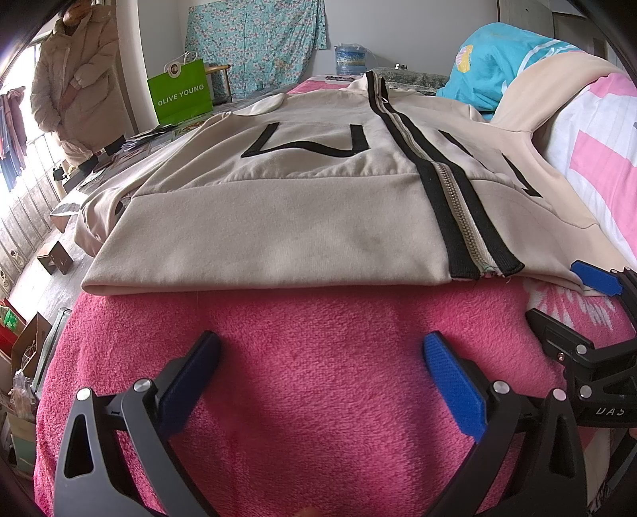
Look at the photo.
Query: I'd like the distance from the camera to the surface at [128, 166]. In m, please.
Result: Approx. 0.440m.
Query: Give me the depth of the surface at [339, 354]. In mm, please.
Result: Approx. 110mm.
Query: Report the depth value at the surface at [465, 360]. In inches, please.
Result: Approx. 3.2in.
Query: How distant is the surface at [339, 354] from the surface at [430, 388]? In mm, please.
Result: Approx. 46mm.
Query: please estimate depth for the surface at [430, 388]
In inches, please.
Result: Approx. 3.7in.
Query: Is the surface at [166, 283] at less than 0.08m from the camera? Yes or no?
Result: No.
